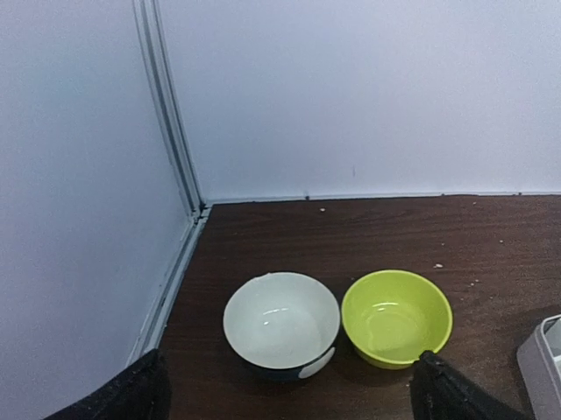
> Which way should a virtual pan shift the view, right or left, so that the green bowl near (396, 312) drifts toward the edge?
left
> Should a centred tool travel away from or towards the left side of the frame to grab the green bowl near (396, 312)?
away from
